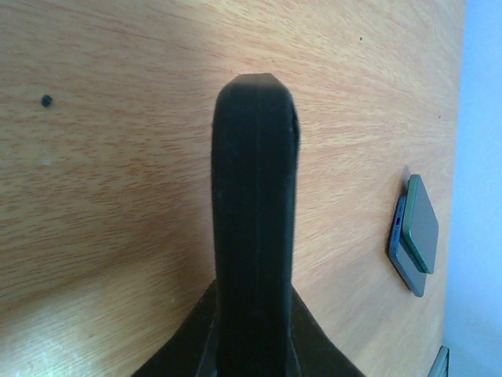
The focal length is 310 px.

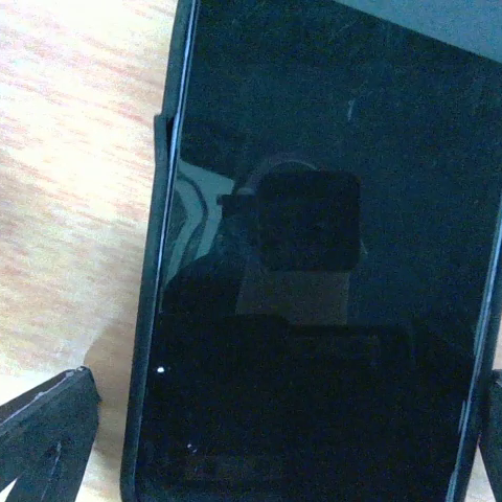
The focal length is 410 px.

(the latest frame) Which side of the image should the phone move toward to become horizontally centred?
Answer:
left
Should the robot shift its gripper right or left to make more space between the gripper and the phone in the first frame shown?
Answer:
left
